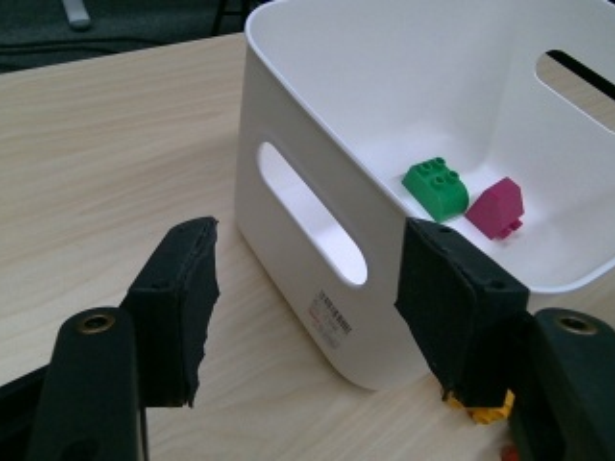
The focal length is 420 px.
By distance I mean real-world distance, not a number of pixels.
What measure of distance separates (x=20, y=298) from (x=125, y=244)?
7.0 cm

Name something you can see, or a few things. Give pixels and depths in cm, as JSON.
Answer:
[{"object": "green brick", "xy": [437, 189], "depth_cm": 33.8}, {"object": "magenta brick", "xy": [498, 206], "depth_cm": 33.3}]

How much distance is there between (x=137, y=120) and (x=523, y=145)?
32.6 centimetres

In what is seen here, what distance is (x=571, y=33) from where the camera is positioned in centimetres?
31.0

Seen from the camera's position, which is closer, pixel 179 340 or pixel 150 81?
pixel 179 340

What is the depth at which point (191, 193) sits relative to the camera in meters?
0.312

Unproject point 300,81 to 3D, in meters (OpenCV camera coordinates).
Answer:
(-0.005, -0.092, 0.257)

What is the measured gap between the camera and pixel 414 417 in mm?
253

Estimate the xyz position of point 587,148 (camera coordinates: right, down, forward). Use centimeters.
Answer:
(20.8, -6.1, 32.7)

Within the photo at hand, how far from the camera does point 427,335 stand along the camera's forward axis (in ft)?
0.293

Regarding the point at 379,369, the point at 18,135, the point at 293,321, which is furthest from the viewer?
the point at 18,135

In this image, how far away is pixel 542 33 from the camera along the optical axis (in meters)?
0.323

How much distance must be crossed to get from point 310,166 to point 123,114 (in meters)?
0.239

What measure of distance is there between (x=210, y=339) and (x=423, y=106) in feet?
0.865

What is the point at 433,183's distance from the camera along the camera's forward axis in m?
0.338

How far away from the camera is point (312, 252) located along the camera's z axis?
0.208 m

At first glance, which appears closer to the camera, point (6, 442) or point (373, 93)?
point (6, 442)

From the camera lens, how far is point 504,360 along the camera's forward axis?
76mm
